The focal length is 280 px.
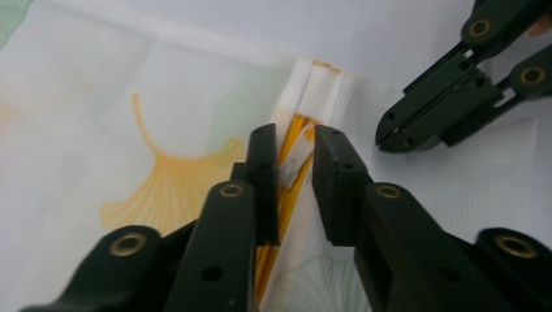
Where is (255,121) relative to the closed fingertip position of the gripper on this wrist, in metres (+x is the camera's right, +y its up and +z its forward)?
(-0.018, 0.017, 0.008)

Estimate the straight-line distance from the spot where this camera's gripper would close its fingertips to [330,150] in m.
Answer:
0.033

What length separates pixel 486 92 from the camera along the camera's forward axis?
9.5cm

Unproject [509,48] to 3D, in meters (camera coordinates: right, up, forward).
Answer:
(0.118, 0.054, 0.142)

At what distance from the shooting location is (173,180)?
10.8 centimetres

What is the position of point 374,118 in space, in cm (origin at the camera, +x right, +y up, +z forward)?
(4.3, 1.6, 12.3)

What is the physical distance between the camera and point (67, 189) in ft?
0.347

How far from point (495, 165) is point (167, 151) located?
136 millimetres

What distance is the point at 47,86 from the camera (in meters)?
0.121

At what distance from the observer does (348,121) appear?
121mm

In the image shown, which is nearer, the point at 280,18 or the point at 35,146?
the point at 35,146

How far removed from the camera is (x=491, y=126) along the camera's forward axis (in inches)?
4.88

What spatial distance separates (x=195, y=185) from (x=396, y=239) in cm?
7.7

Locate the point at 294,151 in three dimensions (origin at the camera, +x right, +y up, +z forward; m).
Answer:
(0.007, 0.002, 0.103)

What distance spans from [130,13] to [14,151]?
8.0cm

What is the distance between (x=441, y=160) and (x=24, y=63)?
0.612 ft

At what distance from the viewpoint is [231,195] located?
65mm

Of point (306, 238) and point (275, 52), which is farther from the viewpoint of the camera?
point (275, 52)

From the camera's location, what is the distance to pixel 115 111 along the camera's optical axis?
0.118 m

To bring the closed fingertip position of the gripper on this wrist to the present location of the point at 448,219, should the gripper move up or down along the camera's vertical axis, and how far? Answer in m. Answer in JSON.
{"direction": "down", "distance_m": 0.023}

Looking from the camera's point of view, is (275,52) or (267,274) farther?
(275,52)

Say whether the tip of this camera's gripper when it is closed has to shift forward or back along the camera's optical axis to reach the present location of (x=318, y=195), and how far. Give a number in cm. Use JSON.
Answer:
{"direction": "back", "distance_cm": 2.2}

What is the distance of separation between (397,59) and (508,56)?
2.24 inches

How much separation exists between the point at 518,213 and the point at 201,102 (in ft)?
0.450

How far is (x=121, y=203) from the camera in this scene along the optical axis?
10.5cm
